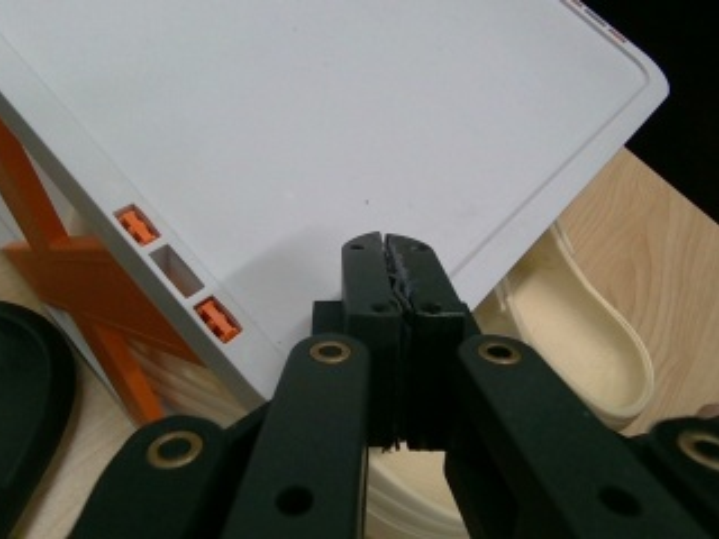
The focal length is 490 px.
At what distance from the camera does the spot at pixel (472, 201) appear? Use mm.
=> 140 mm
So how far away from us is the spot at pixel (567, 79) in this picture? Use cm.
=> 19.2 cm
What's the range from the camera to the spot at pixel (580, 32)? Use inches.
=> 8.6 in
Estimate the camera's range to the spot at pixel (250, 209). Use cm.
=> 11.3 cm
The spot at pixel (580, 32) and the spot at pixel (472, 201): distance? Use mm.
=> 131 mm
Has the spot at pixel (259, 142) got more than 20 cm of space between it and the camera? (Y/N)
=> N
